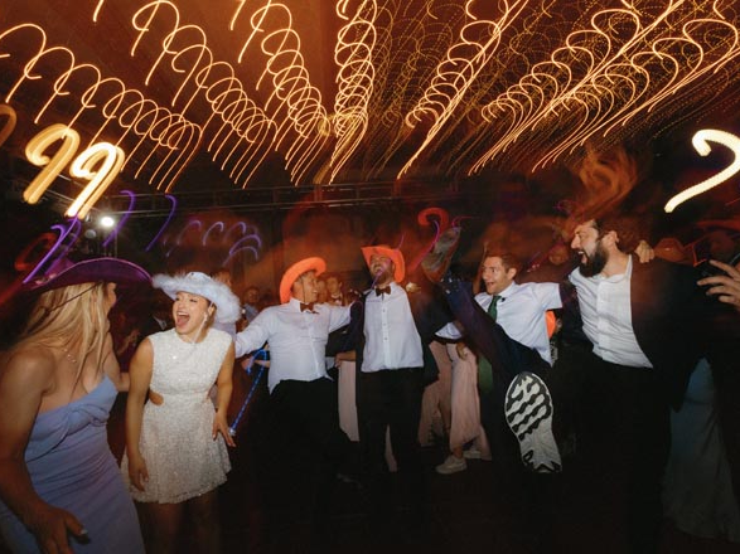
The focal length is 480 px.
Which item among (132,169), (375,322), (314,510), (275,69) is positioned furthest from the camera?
(132,169)

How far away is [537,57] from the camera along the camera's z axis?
8.36m

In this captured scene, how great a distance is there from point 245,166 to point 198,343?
1346 centimetres

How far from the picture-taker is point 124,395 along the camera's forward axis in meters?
6.80

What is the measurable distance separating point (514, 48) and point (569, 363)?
247 inches

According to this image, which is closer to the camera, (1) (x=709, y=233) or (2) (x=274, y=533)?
(2) (x=274, y=533)

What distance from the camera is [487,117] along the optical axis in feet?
35.6

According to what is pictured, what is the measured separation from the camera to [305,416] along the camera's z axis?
11.8 ft

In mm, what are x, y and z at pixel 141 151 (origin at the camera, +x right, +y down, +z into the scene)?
(-6325, -3476, 13269)

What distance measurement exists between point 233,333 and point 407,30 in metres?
5.06

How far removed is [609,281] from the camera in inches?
118

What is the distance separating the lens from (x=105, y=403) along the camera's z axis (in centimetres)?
210

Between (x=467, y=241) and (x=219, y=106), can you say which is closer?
(x=219, y=106)

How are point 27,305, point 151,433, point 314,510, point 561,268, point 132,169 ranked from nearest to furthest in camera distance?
point 27,305 < point 151,433 < point 314,510 < point 561,268 < point 132,169

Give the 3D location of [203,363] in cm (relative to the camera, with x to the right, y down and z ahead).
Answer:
(-93, 48, 267)

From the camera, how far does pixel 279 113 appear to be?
10.9 m

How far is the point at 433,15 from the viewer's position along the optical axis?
6666 millimetres

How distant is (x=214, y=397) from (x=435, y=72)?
6.77 metres

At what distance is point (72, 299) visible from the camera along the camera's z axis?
2.05m

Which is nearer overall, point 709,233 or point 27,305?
point 27,305

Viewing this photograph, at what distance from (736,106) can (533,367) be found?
8547mm

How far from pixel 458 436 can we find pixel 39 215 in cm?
936

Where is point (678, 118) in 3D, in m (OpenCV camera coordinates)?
(6.08, -3.12, 9.58)
